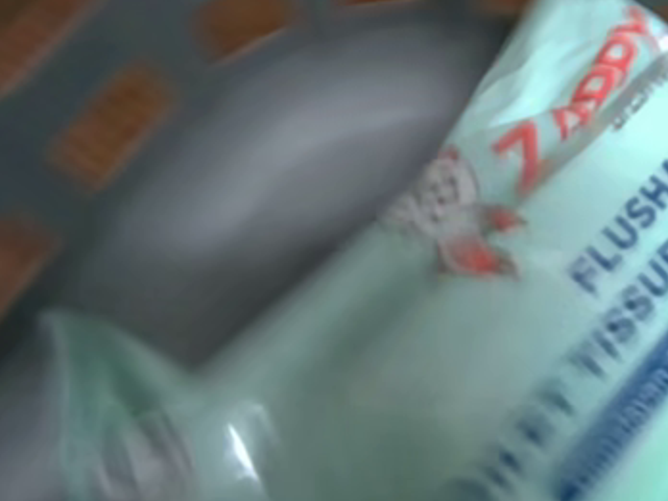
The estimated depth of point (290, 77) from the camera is 5 in.
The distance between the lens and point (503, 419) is 2 in.
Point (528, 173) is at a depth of 3 in.
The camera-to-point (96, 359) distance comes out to 3 in.
